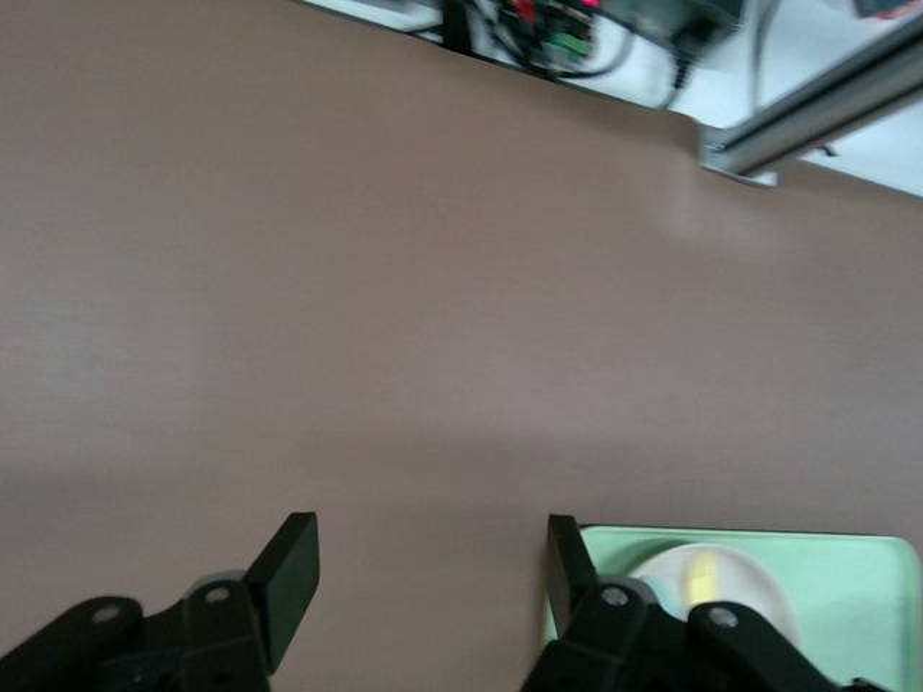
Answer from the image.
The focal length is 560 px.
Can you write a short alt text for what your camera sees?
Two black gripper fingers over a bare brownish tabletop, with a mint green tray at the lower right and cables and a metal bar at the top.

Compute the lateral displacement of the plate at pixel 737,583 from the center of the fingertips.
Right: 22.2cm.

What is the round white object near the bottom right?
A plate

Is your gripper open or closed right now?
It is open, with a wide gap between the two fingers.

